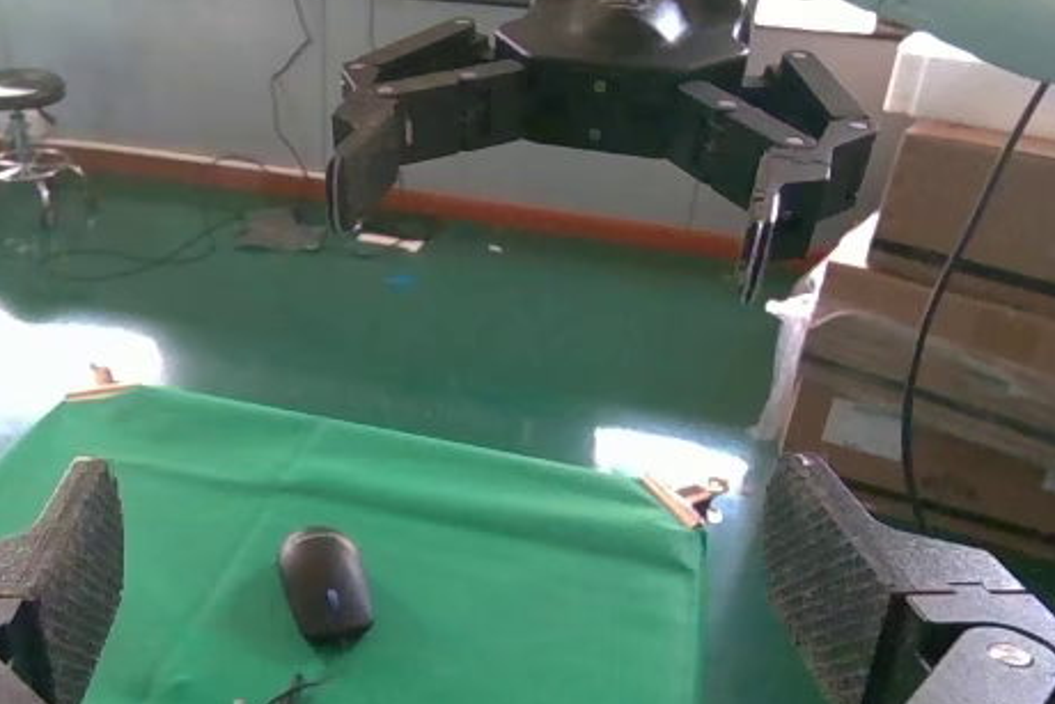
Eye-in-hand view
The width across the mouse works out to 5.6 cm.
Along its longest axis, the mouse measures 8.4 cm.
